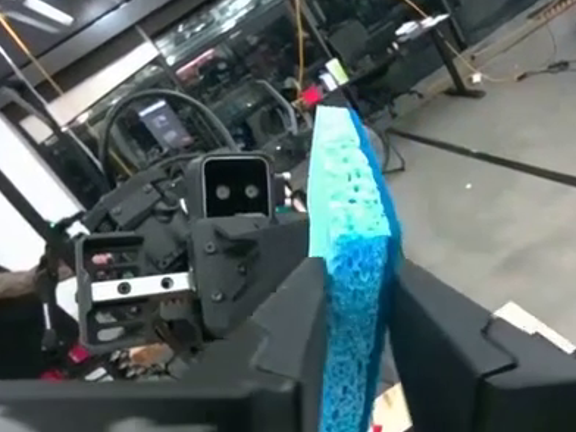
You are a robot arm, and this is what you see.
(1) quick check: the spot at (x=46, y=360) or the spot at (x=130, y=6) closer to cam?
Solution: spot at (x=46, y=360)
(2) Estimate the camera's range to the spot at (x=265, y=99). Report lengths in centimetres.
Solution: 473
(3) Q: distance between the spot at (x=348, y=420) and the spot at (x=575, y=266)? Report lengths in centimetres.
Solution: 221
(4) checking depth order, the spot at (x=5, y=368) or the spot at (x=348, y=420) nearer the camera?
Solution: spot at (x=348, y=420)
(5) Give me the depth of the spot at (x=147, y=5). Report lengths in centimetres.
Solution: 434
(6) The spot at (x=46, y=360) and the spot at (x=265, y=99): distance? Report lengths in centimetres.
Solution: 346
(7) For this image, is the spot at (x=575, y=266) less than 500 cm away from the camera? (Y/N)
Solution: Y
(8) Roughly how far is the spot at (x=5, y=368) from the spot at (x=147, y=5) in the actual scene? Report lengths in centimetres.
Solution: 355
